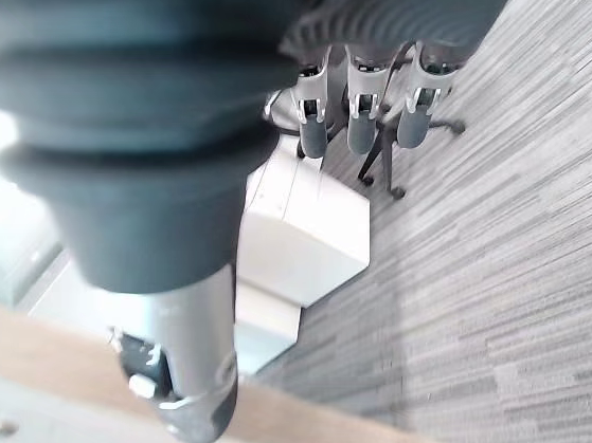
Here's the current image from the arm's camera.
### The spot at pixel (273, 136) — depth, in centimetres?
approx. 6.5 cm

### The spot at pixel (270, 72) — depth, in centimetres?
approx. 5.5 cm

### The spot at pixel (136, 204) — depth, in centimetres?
approx. 5.4 cm

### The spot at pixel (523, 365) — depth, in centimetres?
approx. 78.8 cm

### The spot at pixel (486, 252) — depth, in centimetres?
approx. 98.0 cm

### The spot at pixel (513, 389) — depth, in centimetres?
approx. 78.2 cm

